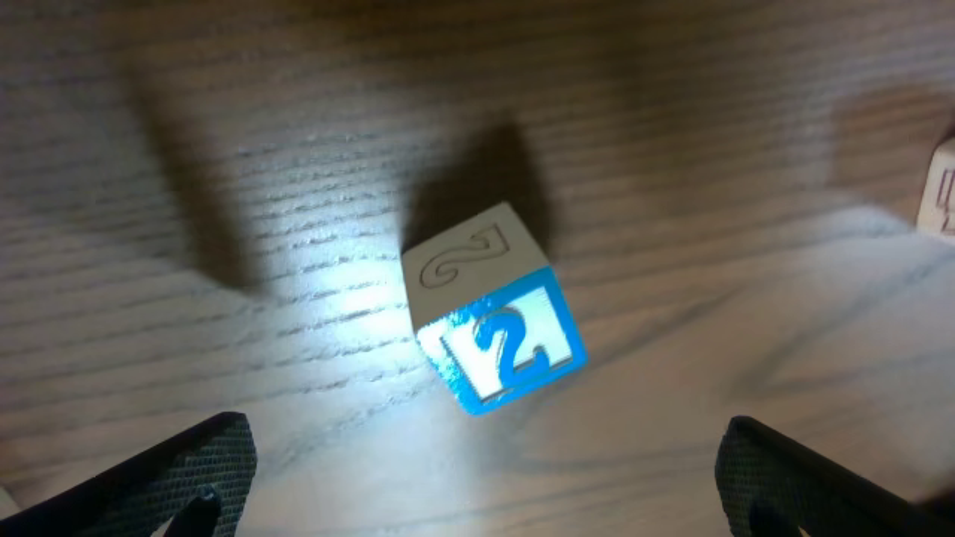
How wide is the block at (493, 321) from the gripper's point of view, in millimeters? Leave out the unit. 29
